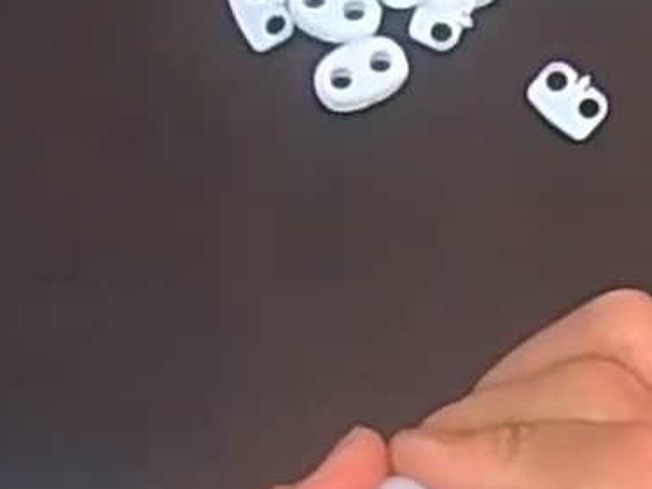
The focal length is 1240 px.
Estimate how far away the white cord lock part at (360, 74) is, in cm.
29.7
